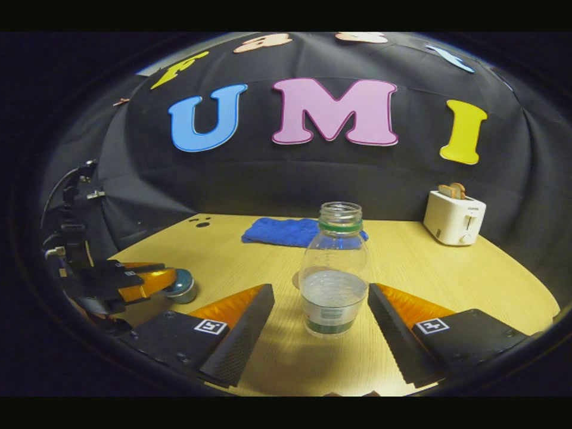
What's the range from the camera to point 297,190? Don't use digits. seventy-one centimetres
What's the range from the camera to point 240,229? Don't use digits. sixty-seven centimetres
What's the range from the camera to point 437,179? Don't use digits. fifty-four centimetres
